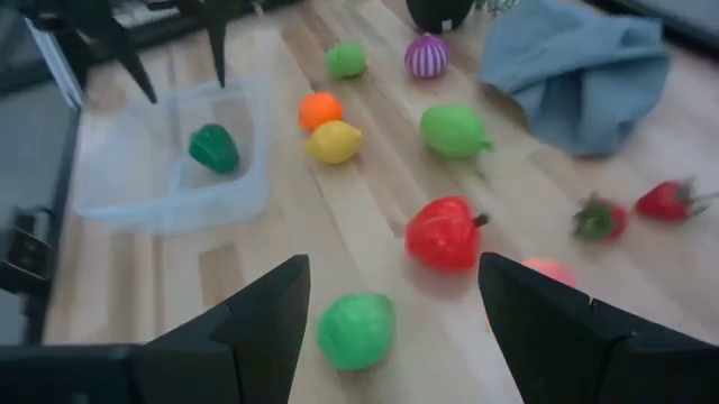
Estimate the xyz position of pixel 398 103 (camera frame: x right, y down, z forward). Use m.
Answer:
(0.045, -0.122, 0.441)

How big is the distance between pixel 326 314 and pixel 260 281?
0.592ft

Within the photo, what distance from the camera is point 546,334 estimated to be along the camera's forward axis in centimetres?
7.4

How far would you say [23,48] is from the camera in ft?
2.15

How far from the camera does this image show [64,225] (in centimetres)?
40.3

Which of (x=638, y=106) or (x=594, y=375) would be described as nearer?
(x=594, y=375)

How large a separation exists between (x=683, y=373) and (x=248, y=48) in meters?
0.64

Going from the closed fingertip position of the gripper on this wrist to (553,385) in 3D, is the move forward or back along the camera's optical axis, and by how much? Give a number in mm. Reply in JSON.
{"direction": "back", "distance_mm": 37}

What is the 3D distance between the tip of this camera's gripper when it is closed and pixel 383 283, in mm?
201

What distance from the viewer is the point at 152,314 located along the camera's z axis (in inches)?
12.57

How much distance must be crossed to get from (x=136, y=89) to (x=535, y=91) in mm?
561

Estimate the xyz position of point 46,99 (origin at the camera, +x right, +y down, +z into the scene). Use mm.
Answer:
(-507, -170, 584)

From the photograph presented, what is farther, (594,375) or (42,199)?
(42,199)

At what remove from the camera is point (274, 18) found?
63.3cm

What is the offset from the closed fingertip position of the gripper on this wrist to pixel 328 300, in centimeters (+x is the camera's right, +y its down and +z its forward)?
(-3.7, 6.1, 19.4)

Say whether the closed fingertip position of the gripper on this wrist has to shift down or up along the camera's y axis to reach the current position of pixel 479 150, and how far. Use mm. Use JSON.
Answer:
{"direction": "up", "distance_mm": 70}

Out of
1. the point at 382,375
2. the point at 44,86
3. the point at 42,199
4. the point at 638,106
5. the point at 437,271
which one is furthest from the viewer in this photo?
the point at 44,86

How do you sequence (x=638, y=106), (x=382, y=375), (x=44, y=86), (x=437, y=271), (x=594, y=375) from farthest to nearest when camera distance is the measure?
(x=44, y=86) → (x=638, y=106) → (x=437, y=271) → (x=382, y=375) → (x=594, y=375)

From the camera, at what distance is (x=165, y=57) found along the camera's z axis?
1.997 ft

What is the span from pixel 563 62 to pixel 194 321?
0.40 metres

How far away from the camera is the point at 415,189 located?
360 mm

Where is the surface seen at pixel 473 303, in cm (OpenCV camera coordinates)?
(8.7, 7.7, 28.3)

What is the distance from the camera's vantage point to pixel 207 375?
0.05m

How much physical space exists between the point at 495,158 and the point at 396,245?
140 mm

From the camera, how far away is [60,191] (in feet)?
1.44

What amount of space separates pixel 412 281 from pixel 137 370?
0.28m

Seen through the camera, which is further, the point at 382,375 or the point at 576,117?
the point at 576,117
